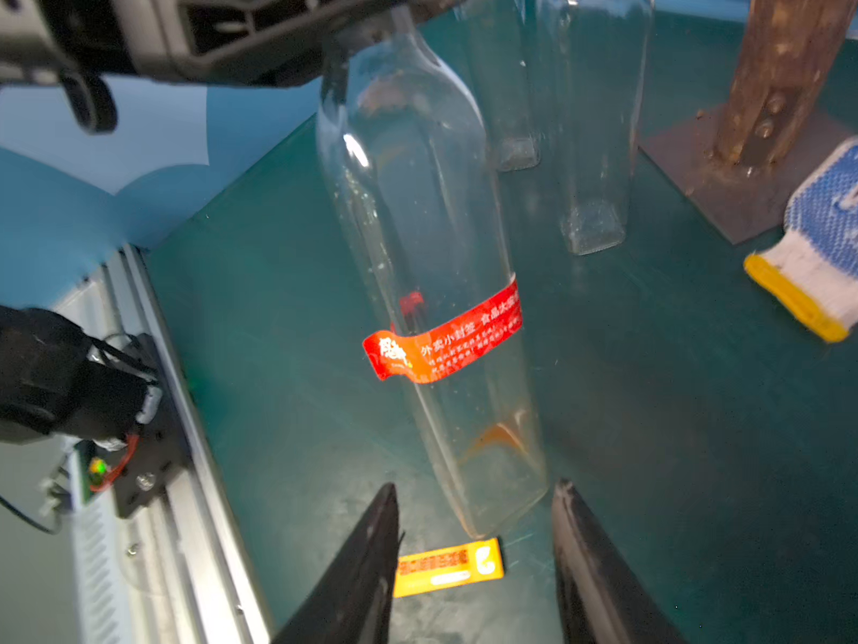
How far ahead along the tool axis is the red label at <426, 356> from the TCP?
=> 5.7 centimetres
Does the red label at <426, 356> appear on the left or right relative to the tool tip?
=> left
